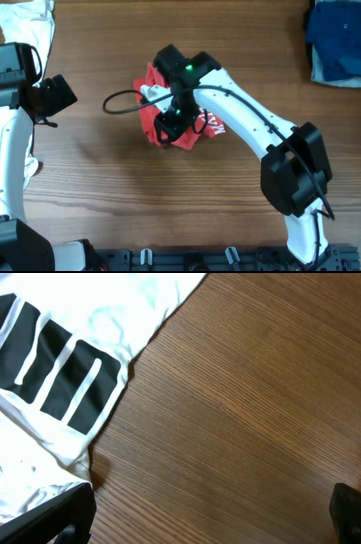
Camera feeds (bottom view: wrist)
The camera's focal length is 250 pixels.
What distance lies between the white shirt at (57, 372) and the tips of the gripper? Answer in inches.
about 8.2 in

